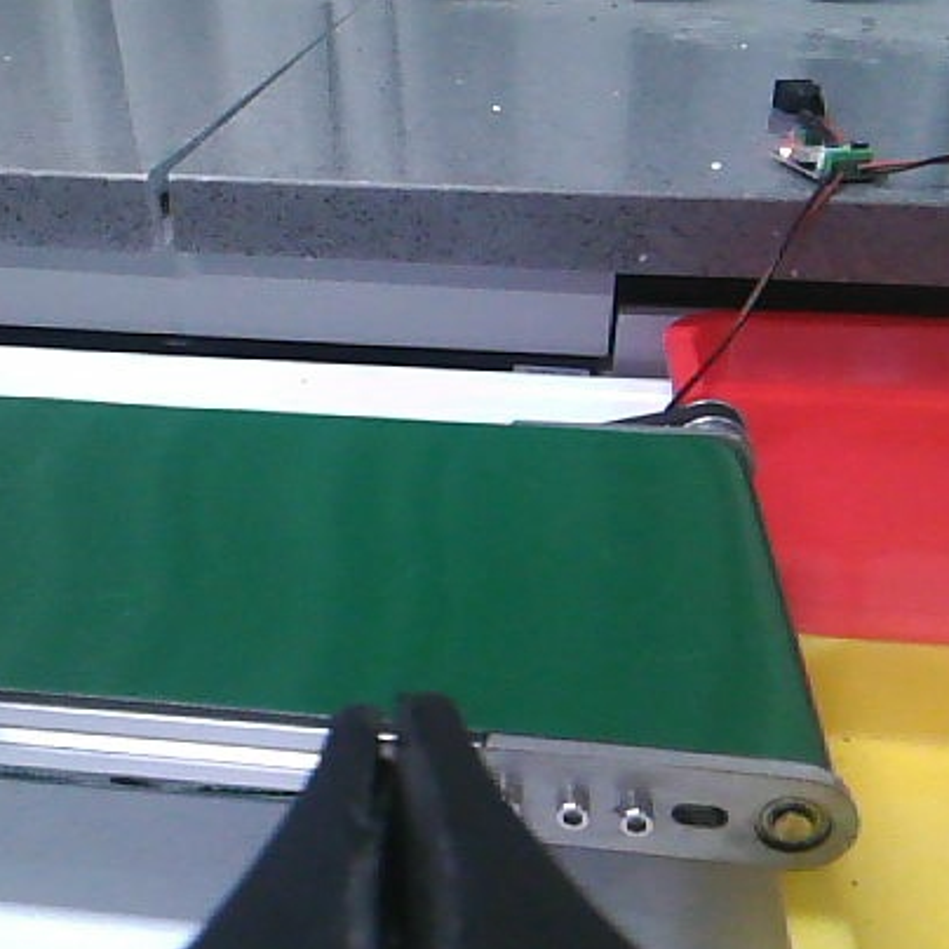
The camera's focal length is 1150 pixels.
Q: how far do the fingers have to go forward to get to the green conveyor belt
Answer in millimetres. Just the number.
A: 184
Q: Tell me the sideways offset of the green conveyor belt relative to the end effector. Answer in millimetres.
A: right: 45
